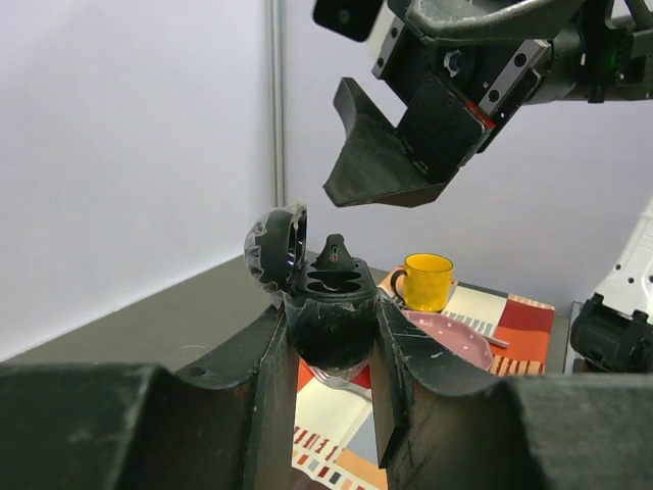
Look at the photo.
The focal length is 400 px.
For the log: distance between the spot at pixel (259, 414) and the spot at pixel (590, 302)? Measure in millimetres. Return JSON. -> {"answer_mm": 511}
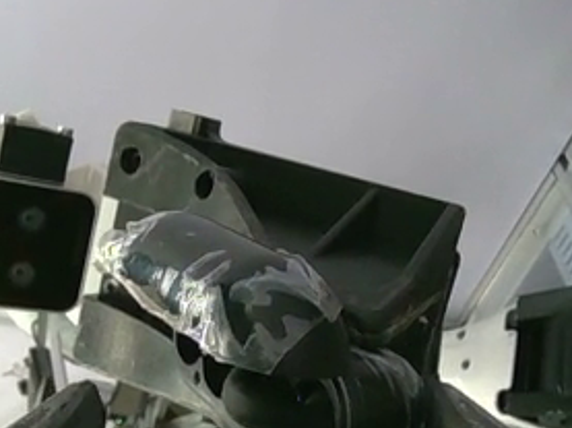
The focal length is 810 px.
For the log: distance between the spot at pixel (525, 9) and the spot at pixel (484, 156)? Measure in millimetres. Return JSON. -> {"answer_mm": 133}
